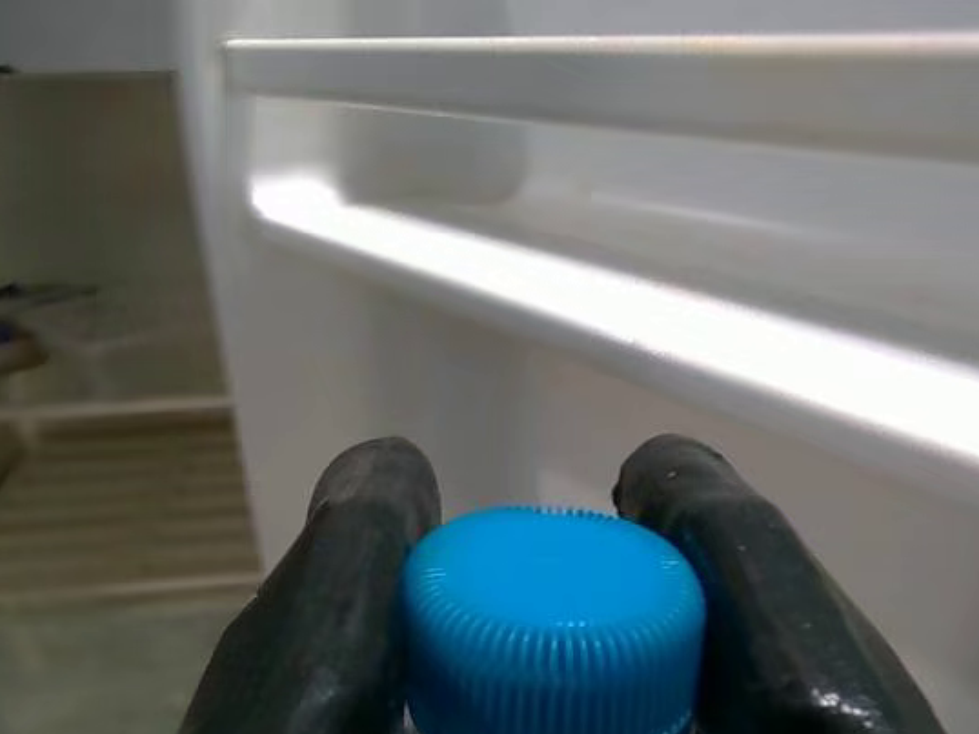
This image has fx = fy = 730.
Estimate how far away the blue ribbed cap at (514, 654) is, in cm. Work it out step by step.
Real size ≈ 2.6 cm
Edges: (410, 654), (699, 654)
Size in pixels = 699 − 410 = 289 px
Depth = focal length × real size ÷ size in pixels = 730 × 2.6 ÷ 289 = 6.6 cm
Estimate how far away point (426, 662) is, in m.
0.065
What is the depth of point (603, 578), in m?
0.067
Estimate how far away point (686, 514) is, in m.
0.077
